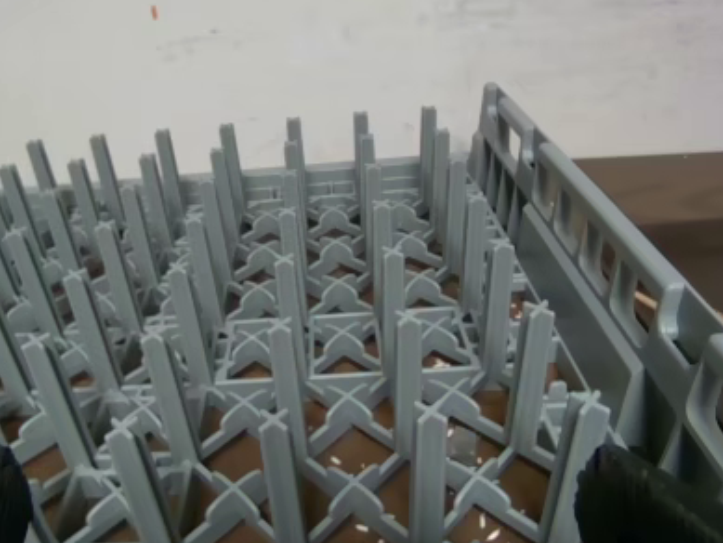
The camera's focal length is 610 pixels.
Nearer to camera: pixel (231, 527), or pixel (19, 389)? Answer in JSON.
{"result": "pixel (231, 527)"}
Estimate the distance between the camera and pixel (478, 367). Answer in cm. Answer in JSON.
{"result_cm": 34.0}
Quick one: depth of pixel (508, 6) (cm)? Answer in JSON.
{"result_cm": 54.5}
Using depth, how far is pixel (326, 58) from pixel (158, 322) (cm)? Answer in JSON.
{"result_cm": 30.7}
Given 30 cm, is pixel (326, 58) nearer the camera than that? Answer in JSON.
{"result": false}
From where this photo was taken, how far away is pixel (461, 47) (cm)? Answer in JSON.
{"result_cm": 56.2}
How far off is pixel (158, 322) from whoever took this picture (cm)? Answer in JSON.
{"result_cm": 39.3}
